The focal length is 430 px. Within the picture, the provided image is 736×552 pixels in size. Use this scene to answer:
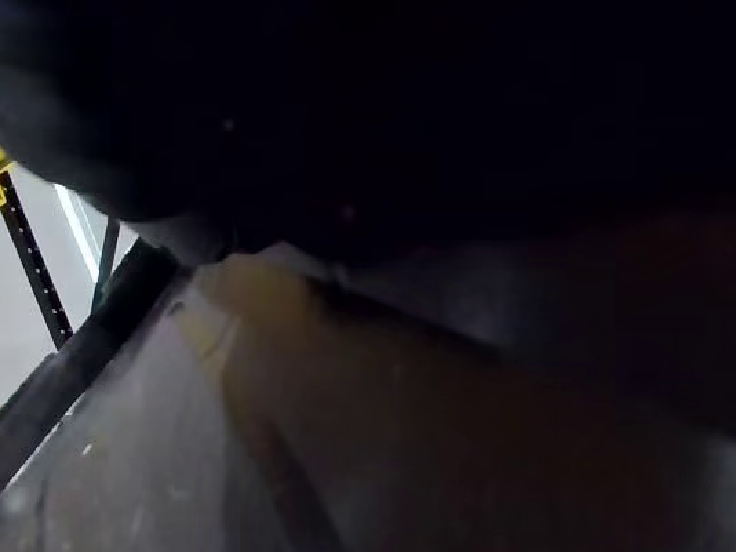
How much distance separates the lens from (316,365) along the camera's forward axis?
68mm

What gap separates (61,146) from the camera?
0.064 metres

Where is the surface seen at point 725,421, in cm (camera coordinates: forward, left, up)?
(8.3, -6.3, -2.6)

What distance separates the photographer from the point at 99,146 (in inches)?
2.79

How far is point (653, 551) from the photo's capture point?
2.98 inches

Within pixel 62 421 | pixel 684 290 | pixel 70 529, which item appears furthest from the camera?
pixel 62 421

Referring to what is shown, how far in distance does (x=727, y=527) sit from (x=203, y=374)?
0.303 feet

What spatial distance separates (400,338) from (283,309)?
27mm

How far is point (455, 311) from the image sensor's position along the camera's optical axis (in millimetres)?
62

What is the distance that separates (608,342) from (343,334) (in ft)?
0.116

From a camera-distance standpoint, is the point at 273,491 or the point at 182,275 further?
the point at 182,275

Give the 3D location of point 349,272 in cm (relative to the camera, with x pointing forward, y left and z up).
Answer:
(7.4, 0.3, 0.1)

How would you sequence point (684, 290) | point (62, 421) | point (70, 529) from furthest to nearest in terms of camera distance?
point (62, 421)
point (70, 529)
point (684, 290)

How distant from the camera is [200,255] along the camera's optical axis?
0.262 feet

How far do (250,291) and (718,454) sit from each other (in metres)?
0.090

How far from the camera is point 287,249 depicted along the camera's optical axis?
83 millimetres

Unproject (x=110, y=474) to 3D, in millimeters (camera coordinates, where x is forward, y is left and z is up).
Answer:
(76, 47, -37)

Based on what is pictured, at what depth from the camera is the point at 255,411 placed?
0.068 meters

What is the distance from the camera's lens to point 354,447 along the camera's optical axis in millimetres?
57

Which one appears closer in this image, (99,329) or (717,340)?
(717,340)

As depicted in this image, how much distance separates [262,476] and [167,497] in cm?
2.3

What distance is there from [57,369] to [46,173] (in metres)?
0.056

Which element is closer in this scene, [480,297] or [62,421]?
[480,297]
